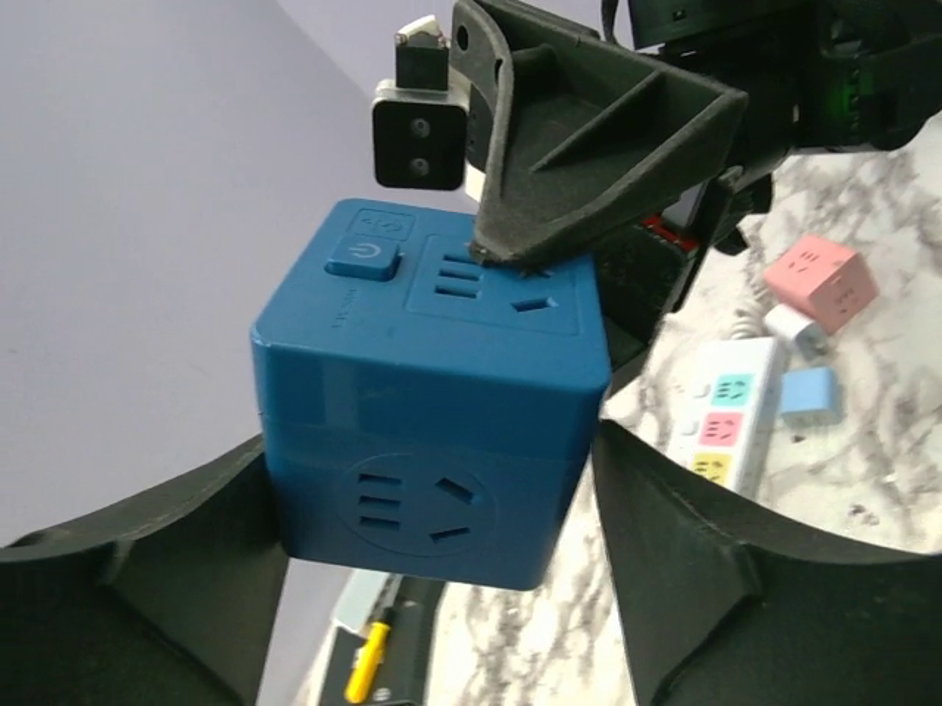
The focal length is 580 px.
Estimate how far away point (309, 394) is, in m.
0.095
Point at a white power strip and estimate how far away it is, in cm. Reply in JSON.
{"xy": [721, 434], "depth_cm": 51.3}
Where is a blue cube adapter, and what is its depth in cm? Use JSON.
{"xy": [433, 383], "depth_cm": 9.2}
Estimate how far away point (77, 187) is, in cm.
65.1
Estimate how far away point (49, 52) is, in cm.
65.2
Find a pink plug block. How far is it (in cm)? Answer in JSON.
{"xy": [819, 278], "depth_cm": 50.4}
